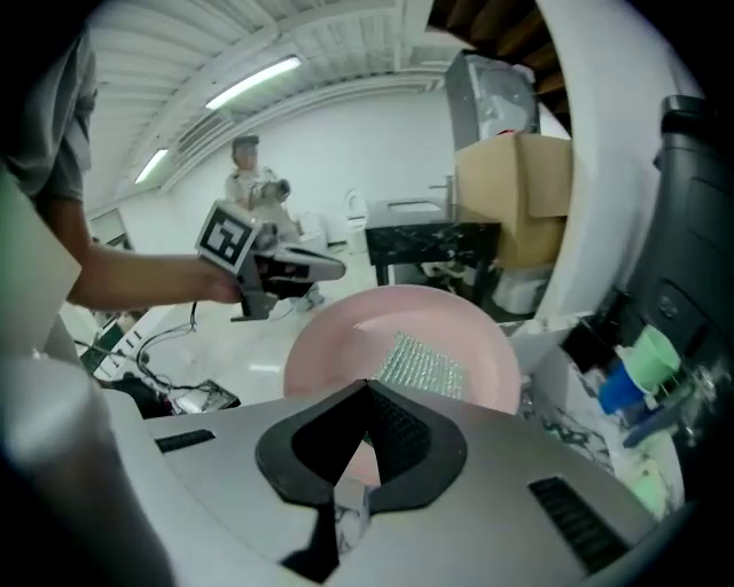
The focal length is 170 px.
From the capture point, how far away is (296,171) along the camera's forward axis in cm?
238.5

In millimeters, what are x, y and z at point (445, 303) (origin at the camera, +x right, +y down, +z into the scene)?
(117, 14, 245)

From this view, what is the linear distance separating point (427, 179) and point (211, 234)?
296.7cm

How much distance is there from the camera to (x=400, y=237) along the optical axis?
584mm

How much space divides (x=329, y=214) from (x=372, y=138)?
4.594ft

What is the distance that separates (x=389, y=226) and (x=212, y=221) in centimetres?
51.1

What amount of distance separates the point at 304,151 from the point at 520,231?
3110 millimetres

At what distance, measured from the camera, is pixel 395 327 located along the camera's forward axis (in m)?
0.267

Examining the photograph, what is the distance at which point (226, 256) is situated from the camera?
0.163 metres

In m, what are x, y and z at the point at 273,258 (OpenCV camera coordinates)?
(-0.118, -0.044, 0.198)

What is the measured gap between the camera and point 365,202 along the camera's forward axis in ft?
8.563

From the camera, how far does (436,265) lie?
1.180 metres

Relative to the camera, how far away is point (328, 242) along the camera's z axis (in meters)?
3.032

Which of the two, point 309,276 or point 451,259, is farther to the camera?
point 451,259

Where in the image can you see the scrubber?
(424, 368)

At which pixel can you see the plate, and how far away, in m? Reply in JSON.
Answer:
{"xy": [333, 345], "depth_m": 0.254}

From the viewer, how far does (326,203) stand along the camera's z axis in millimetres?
2661

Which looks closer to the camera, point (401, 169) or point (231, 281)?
point (231, 281)

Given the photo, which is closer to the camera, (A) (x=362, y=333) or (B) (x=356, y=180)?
(A) (x=362, y=333)
